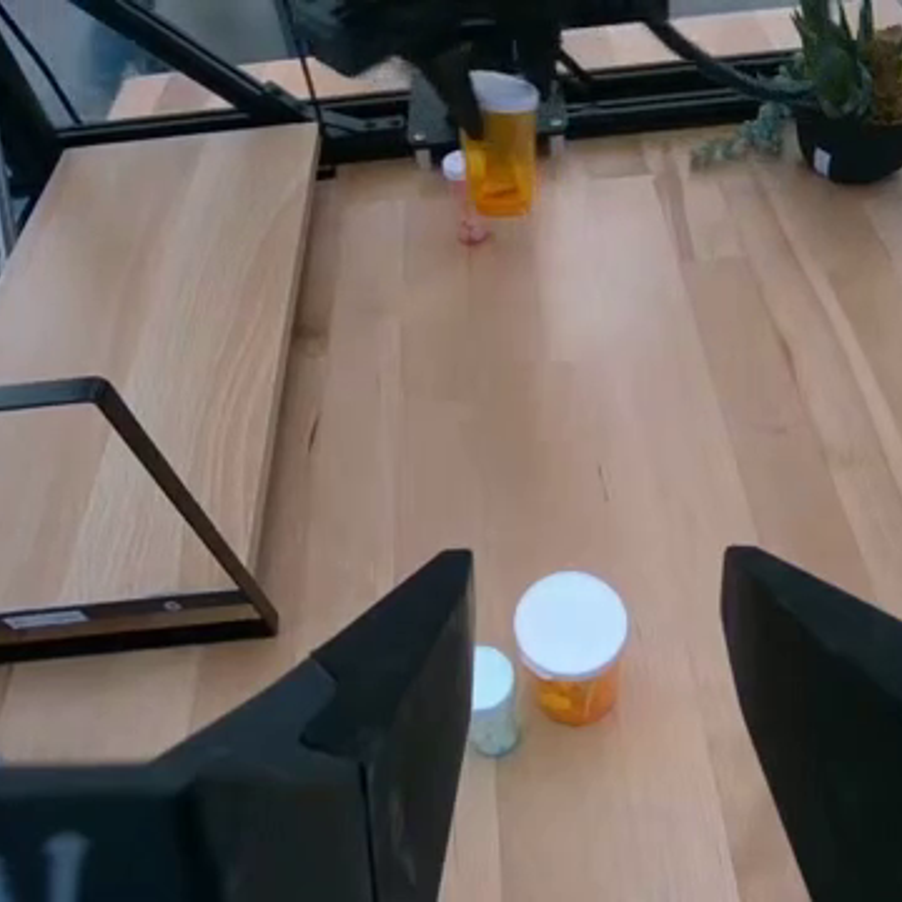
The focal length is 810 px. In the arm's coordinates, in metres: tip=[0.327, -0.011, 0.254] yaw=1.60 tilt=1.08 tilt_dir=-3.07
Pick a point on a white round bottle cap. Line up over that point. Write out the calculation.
White round bottle cap: pixel (494, 672)
Going straight down, the gripper lands: below the image
Error right in the image ~ -0.042 m
Error up in the image ~ 0.085 m
Image right, in the arm's axes = (cos(yaw), sin(yaw)) = (cos(1.60), sin(1.60)) = (-0.029, 1.000)
Image up, in the arm's axes = (-sin(yaw), cos(yaw)) = (-1.000, -0.029)
Move = error right * image right + error up * image up = -0.042 * (-0.029, 1.000) + 0.085 * (-1.000, -0.029) = (-0.084, -0.044) m
New position = tip + move = (0.327, -0.011) + (-0.084, -0.044) = (0.243, -0.055) m
Distance to move = sqrt((-0.084)**2 + (-0.044)**2) = 0.095 m
Lined up before moving (within 0.02 m)? 0.095 >= 0.02, so no
